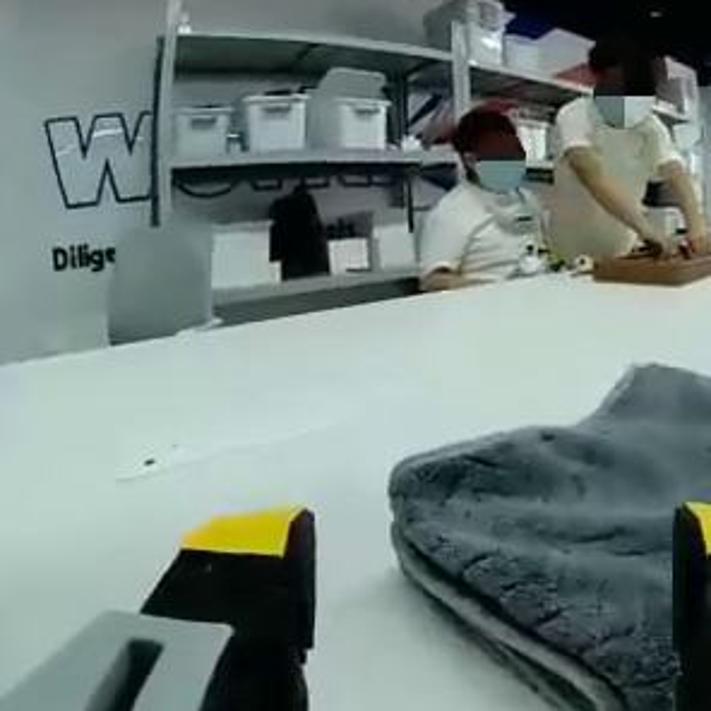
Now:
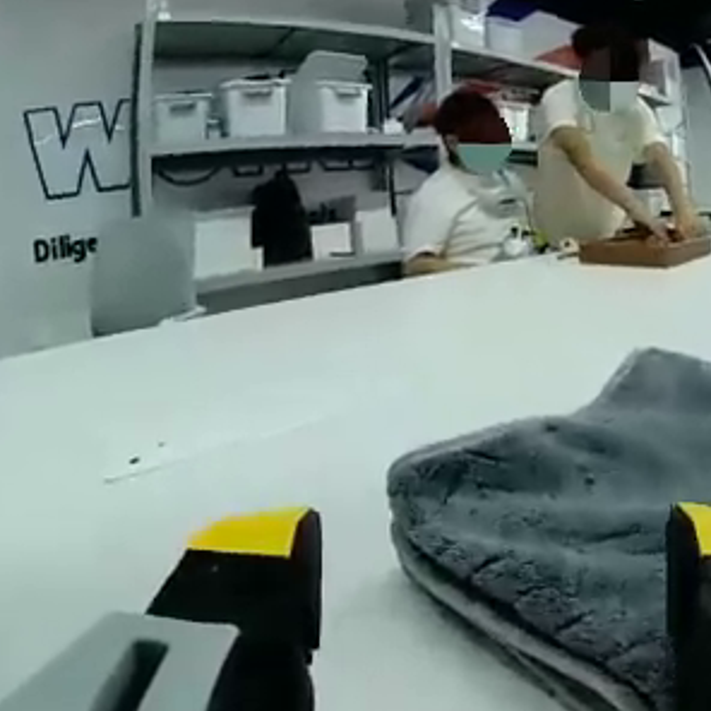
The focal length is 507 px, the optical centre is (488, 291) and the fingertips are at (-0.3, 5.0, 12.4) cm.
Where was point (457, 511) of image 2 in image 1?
[454, 513]
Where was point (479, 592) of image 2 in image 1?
[469, 588]
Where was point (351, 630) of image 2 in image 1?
[351, 626]
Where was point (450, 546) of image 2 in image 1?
[443, 544]
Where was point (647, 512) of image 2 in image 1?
[635, 517]
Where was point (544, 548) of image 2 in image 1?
[532, 548]
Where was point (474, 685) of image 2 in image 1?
[466, 682]
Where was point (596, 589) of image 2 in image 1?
[577, 586]
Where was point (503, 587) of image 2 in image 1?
[489, 582]
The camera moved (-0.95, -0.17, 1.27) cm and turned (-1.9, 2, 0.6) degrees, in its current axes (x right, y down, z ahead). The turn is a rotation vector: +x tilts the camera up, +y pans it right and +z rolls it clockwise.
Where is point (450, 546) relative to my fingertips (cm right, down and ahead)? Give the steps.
Same point in image 1: (443, 544)
Lens distortion: large, but it mostly cancels out here
With the camera's turn undone = (443, 544) rotated by (1.9, -2, -0.6) degrees = (428, 525)
Parallax in x = 428 - 450 = -22 px
Pixels from centre = 428 - 488 = -60 px
Depth = (focal length * move right - pixels from centre * move ahead) / parallax = (507 * (-0.95) - (-60) * 1.27) / (-22) = (-481.65 - (-76.2)) / (-22) = -405.45 / (-22) = 18.4 cm
Right of the camera ≈ -1.5 cm
Down from the camera ≈ 10.1 cm
From the fingertips = (right, down, depth) - fingertips = (-1.5, 10.1, 18.4) - (-0.3, 5.0, 12.4) = (-1.2, 5.1, 6.0) cm
Between the fingers? no
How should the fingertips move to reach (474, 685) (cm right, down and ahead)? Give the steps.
Same point in image 1: (466, 682)
Lens distortion: too large to triangulate
Estimated depth ≈ 15.3 cm
Right of the camera ≈ -0.6 cm
Down from the camera ≈ 15.3 cm
From the fingertips = (right, down, depth) - fingertips = (-0.6, 15.3, 15.3) - (-0.3, 5.0, 12.4) = (-0.3, 10.3, 2.9) cm
Between the fingers? no
